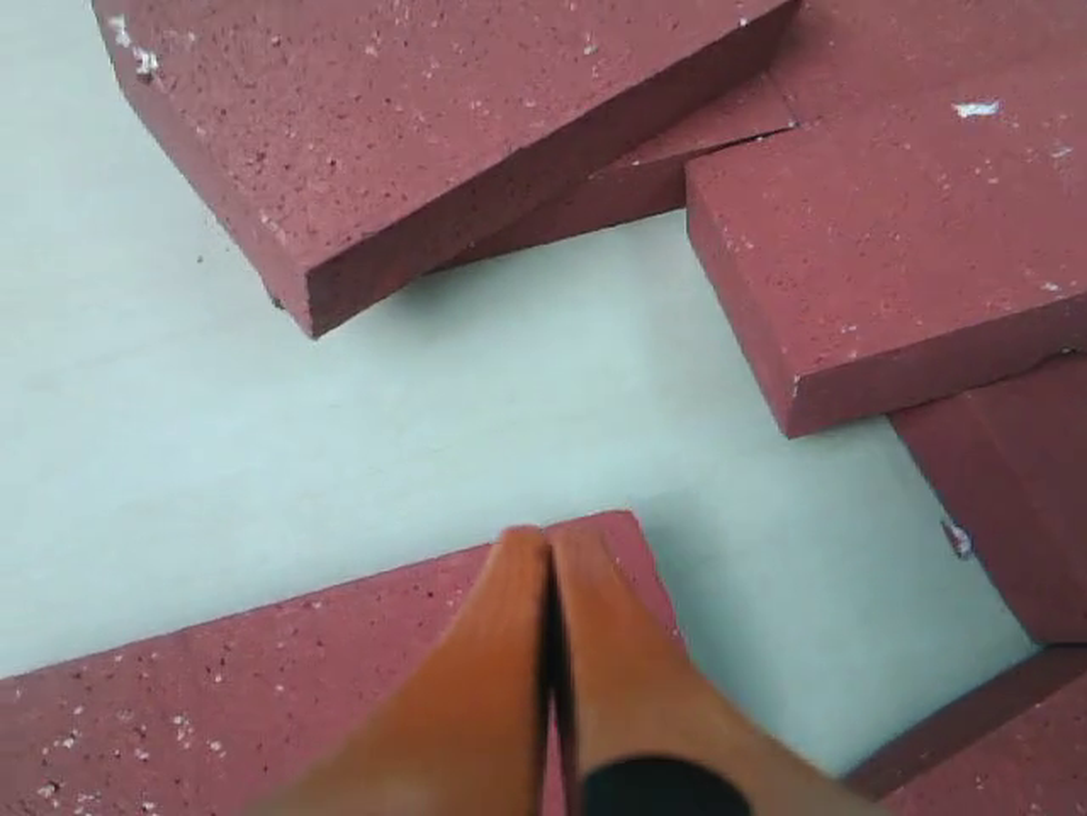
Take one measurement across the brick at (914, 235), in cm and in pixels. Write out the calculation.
Real size ≈ 12.3 cm
Edge pixels: (878, 109), (960, 389)
Size in pixels = √((960 - 878)² + (389 - 109)²) = 292 px
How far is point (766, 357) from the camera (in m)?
0.317
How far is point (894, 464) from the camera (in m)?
0.373
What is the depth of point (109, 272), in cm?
32.8
